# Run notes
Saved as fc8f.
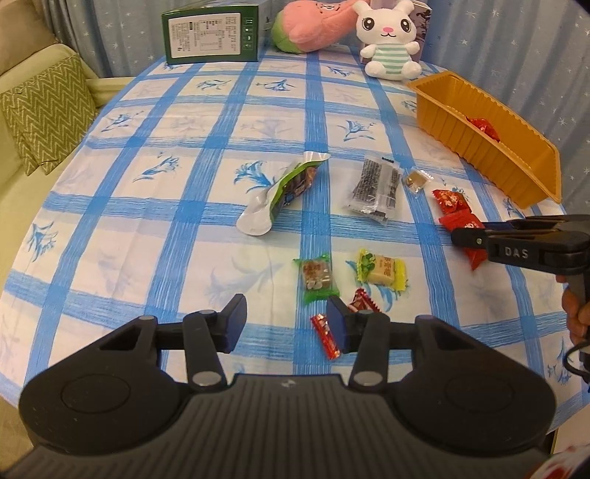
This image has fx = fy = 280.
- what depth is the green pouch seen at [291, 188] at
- around 24.6 cm
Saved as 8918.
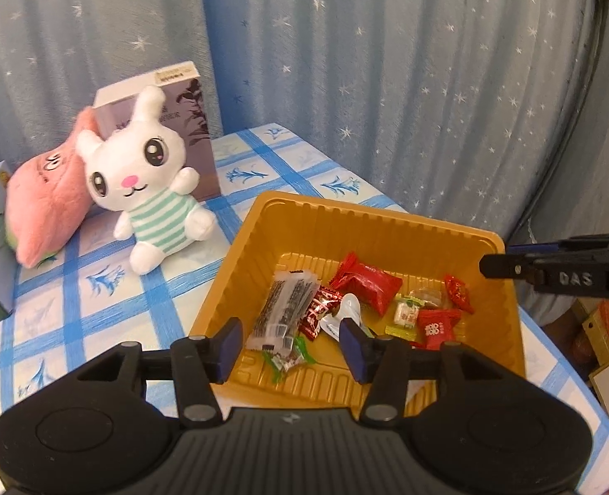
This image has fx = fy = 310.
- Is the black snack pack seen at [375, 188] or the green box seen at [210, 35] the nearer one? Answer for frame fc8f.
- the black snack pack
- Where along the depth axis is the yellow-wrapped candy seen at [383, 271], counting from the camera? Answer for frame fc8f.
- around 21.7 cm
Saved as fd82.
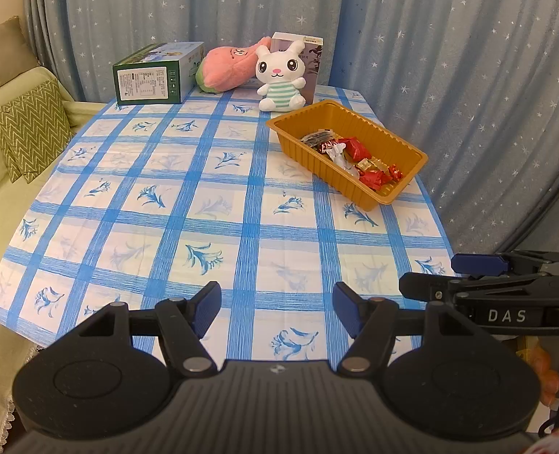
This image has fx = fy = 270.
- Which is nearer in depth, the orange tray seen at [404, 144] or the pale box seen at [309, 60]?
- the orange tray
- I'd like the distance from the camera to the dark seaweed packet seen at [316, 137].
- around 53.5 cm
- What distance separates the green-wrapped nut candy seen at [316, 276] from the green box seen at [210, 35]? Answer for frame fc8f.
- around 51.7 cm
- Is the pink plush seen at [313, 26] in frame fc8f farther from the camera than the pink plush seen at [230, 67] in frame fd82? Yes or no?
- no
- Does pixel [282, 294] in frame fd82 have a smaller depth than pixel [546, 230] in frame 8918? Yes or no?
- yes
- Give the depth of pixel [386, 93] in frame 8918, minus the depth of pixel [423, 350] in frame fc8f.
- 52.8 cm
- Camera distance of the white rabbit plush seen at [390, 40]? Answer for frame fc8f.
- around 41.1 cm
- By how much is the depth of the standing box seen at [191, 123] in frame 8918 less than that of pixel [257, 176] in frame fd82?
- 14.2 cm
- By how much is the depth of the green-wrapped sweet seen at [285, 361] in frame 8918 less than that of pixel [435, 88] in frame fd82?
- 45.9 cm
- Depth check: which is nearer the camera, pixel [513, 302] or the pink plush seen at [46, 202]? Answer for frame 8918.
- pixel [513, 302]
